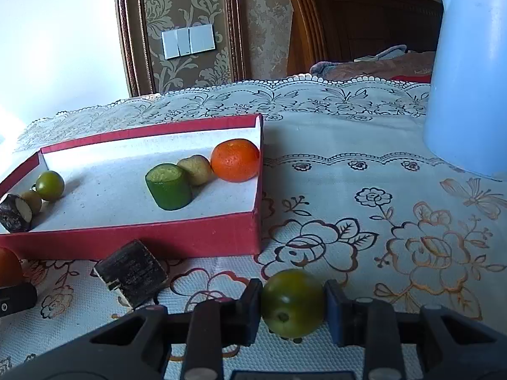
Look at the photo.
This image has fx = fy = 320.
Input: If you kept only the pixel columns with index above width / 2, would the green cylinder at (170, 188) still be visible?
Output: No.
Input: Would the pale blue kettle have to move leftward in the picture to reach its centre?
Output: Yes.
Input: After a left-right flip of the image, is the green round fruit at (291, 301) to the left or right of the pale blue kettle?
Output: Right.
